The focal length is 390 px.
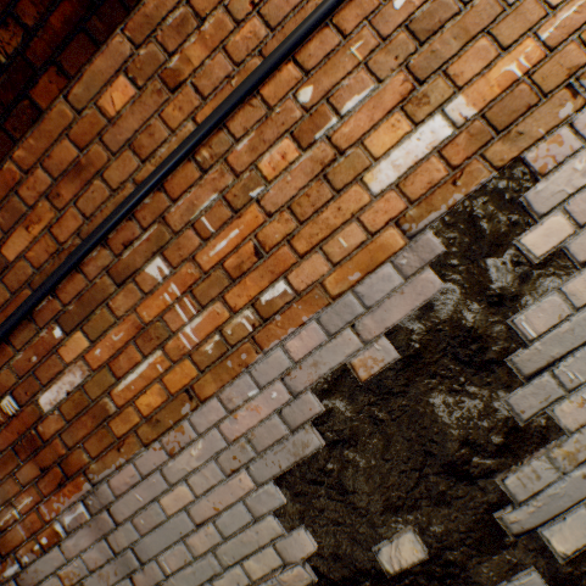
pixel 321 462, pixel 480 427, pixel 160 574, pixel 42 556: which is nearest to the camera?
pixel 480 427

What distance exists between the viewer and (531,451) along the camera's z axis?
1.17 m

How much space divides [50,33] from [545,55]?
1.61 meters

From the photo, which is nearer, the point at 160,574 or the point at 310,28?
the point at 310,28

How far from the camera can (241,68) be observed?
4.64 ft

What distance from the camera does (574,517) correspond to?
112 cm

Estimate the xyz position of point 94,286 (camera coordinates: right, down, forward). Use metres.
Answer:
(-0.79, -0.02, 1.53)

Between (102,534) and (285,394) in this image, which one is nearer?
(285,394)

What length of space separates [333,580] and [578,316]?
1.17 metres

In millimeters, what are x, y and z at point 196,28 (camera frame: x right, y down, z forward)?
(-331, -892, 1419)

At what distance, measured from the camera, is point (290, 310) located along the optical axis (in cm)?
138

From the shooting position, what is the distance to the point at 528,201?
1.21 meters

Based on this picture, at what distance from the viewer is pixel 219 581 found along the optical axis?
1374 mm

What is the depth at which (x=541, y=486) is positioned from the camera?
1.13 m

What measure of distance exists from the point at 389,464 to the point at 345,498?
0.20 meters

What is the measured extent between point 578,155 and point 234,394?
4.30 feet

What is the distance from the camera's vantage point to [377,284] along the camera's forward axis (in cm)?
132

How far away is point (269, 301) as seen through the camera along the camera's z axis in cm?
139

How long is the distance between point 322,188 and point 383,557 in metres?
1.25

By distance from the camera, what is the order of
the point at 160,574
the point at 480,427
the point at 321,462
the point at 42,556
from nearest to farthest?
the point at 480,427 < the point at 321,462 < the point at 160,574 < the point at 42,556

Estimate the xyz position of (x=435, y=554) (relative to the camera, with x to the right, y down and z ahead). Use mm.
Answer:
(465, 858, 1207)

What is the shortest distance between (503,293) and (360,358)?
0.48 meters
